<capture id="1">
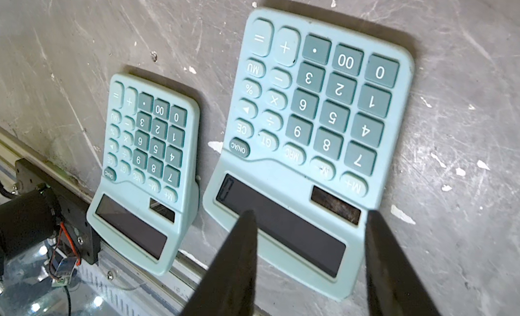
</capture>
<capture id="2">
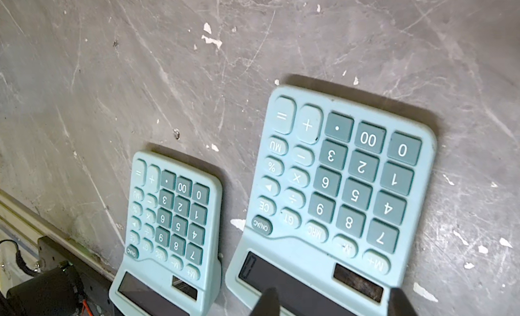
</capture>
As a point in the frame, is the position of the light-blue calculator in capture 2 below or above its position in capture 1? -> below
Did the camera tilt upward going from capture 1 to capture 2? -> yes
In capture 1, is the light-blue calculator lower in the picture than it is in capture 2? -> no
